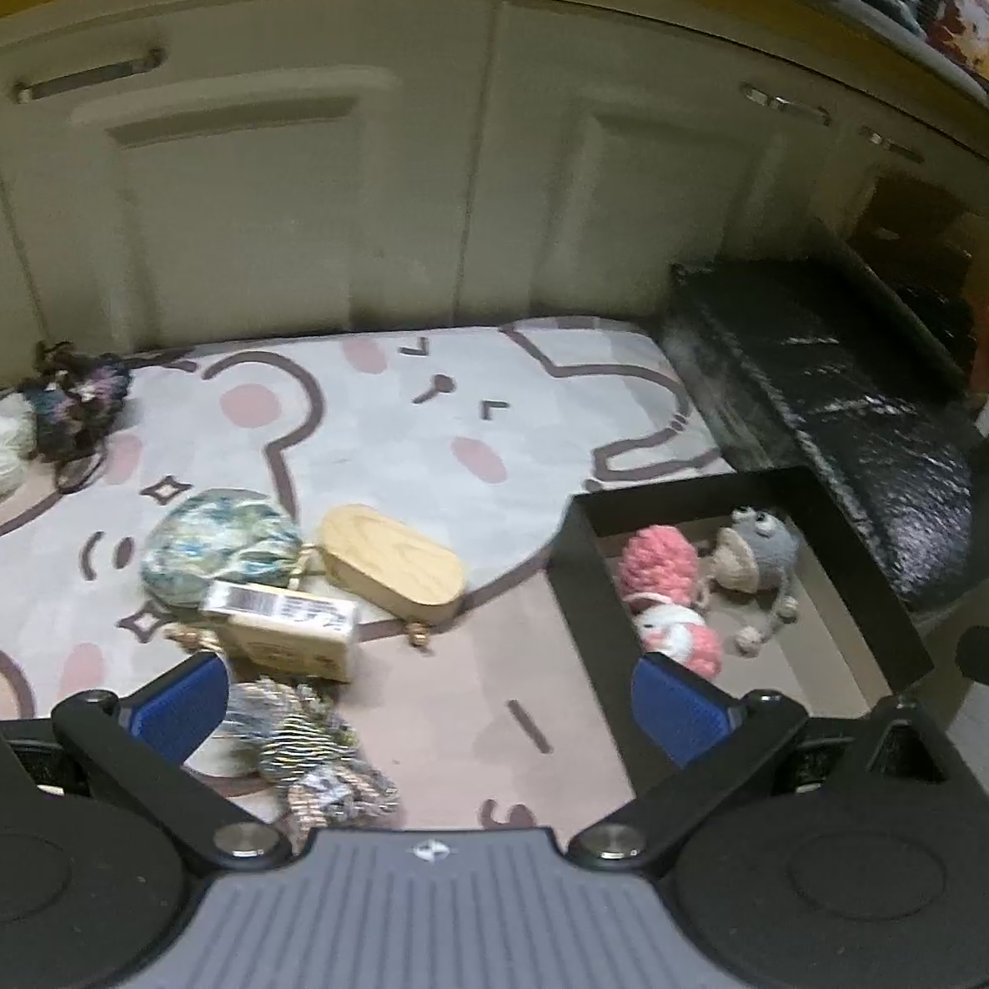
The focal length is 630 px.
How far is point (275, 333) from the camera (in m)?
0.499
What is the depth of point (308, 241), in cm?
43.7
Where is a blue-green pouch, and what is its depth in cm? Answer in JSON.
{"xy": [219, 548], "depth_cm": 33.9}
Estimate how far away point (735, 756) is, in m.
0.077
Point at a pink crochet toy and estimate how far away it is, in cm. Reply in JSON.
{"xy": [661, 564], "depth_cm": 33.0}
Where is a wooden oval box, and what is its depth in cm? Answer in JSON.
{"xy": [394, 564], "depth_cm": 35.2}
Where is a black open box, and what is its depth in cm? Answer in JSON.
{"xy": [886, 623], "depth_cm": 32.3}
